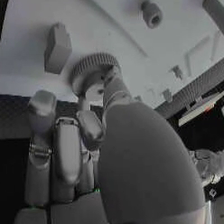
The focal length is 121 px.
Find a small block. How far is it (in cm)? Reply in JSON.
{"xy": [58, 48], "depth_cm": 6.5}
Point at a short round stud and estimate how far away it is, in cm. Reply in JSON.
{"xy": [151, 13], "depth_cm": 6.6}
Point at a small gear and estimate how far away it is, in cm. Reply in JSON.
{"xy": [94, 71], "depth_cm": 11.9}
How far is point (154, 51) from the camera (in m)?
0.129
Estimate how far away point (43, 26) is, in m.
0.071
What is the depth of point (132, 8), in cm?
7.3
